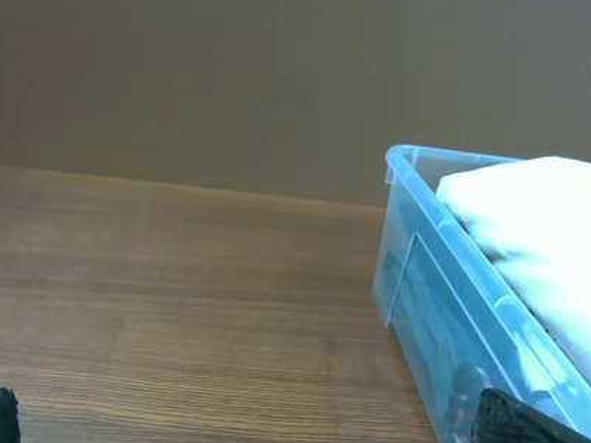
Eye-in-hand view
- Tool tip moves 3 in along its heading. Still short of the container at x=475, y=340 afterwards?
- Yes
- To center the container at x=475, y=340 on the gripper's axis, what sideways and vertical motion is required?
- Right 4.6 in / down 3.1 in
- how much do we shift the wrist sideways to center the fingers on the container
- Right 4.6 in
